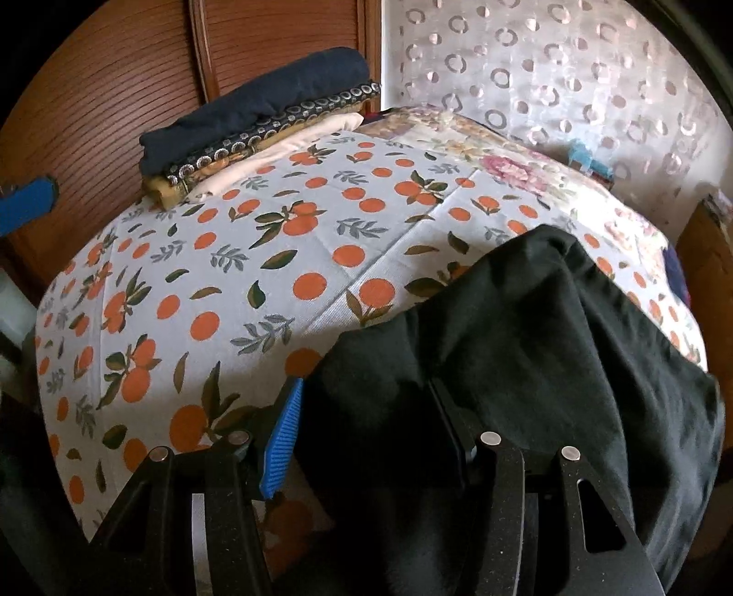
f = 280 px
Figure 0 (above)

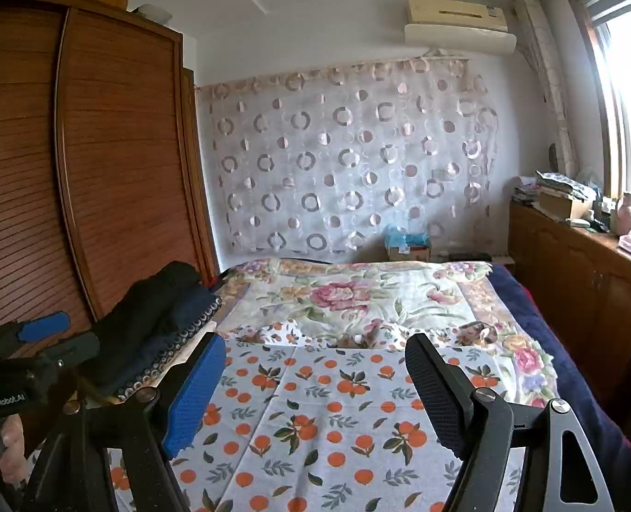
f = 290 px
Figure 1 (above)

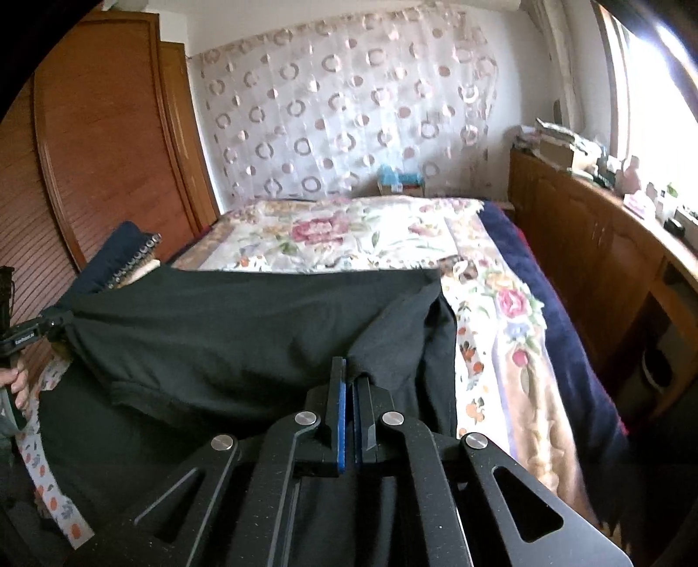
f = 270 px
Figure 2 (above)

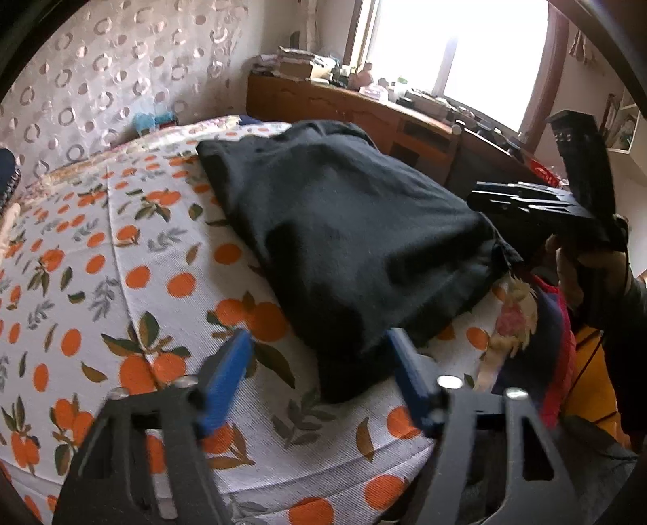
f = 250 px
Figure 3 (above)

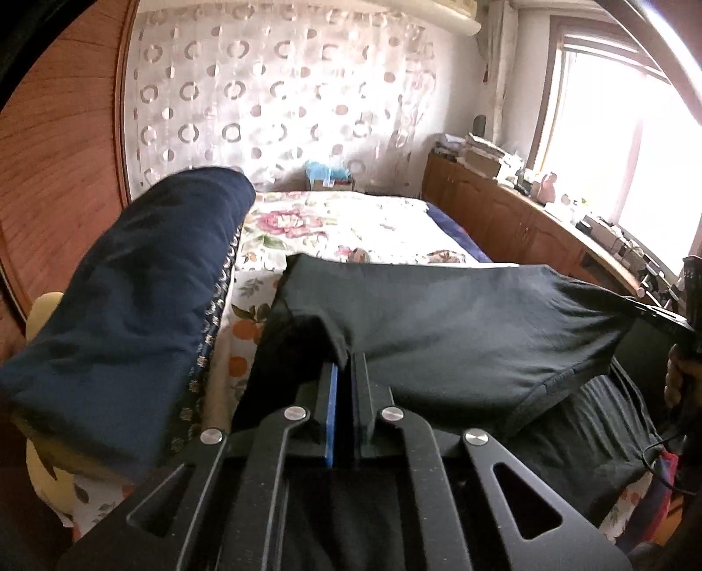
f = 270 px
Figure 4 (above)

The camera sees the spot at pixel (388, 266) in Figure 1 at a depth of 1432 mm.
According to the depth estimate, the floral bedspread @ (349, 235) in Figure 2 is 1039 mm from the camera.
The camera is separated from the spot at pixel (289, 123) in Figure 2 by 1676 mm.
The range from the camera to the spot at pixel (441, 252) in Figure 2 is 909 mm.
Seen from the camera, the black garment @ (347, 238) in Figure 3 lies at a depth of 162 mm.
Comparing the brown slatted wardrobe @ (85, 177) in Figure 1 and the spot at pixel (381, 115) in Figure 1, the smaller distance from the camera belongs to the brown slatted wardrobe @ (85, 177) in Figure 1.
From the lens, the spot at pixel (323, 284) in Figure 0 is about 196 mm away.
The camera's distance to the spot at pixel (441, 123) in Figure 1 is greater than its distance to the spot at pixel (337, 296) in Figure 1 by 606 mm.
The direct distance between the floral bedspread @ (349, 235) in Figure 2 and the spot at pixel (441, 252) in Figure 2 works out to 354 mm.
